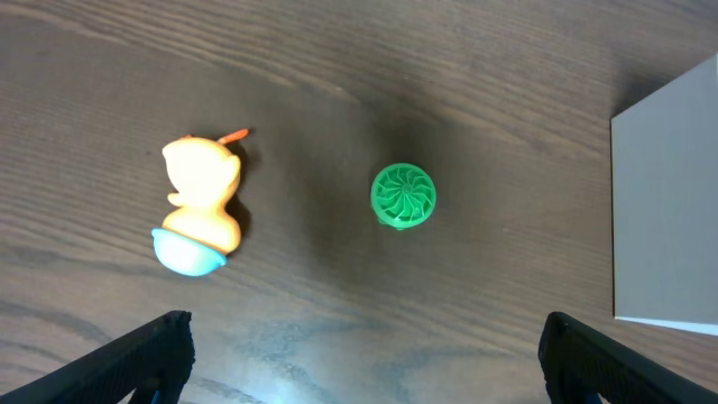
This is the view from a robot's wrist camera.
What's the depth of point x=97, y=265 in this frame?
(A) 280 millimeters
(B) 2949 millimeters
(C) 1345 millimeters
(D) 613 millimeters
-> A
Give the depth of point x=463, y=329 relative to the camera.
(A) 137 millimeters
(B) 290 millimeters
-> B
What's the 3D distance point x=106, y=55 to point x=463, y=329?
(A) 390 millimeters
(B) 64 millimeters
(C) 116 millimeters
(D) 213 millimeters
-> A
Estimate depth: point x=126, y=204.
(A) 161 millimeters
(B) 293 millimeters
-> B
